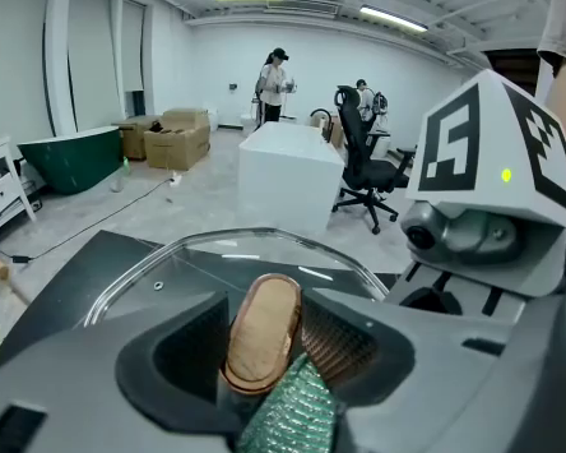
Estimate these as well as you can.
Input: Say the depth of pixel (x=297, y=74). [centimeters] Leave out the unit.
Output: 349.5
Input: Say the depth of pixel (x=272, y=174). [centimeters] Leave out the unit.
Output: 135.3
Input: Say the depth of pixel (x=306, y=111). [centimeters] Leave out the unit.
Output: 399.4
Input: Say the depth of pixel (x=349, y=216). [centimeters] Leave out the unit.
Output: 185.1
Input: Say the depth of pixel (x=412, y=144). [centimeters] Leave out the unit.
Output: 421.0
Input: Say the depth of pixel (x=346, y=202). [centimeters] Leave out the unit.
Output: 181.9
